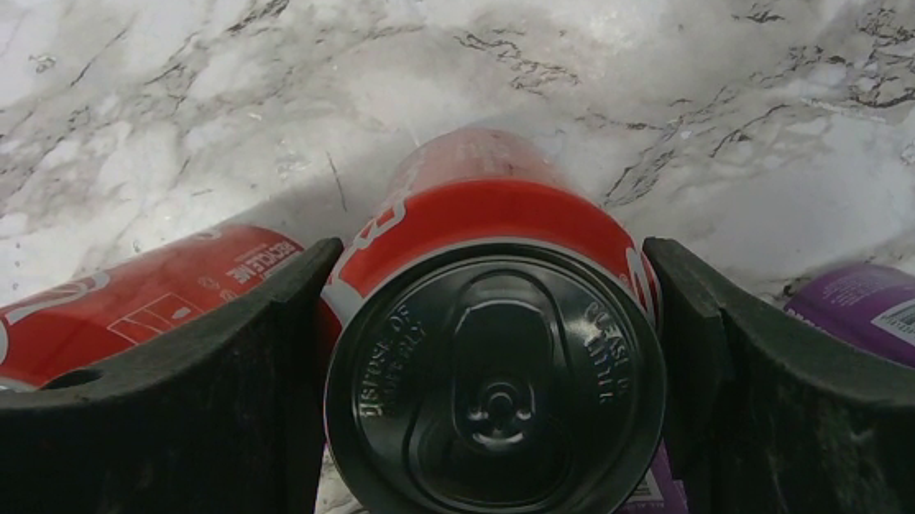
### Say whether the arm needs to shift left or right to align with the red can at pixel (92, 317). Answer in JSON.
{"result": "left"}

